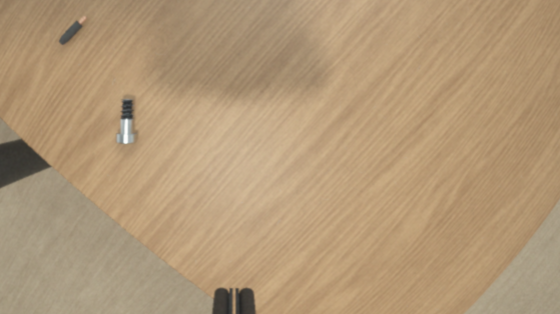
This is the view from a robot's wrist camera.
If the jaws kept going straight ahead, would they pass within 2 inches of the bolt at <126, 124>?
no
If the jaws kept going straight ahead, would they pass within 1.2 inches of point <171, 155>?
no
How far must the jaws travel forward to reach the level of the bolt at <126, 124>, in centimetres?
Approximately 28.0 centimetres.
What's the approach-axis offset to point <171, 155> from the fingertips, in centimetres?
Roughly 30.0 centimetres.
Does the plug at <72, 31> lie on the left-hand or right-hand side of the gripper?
Going by the photo, left.
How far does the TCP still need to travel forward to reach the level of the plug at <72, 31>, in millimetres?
Roughly 290 millimetres.
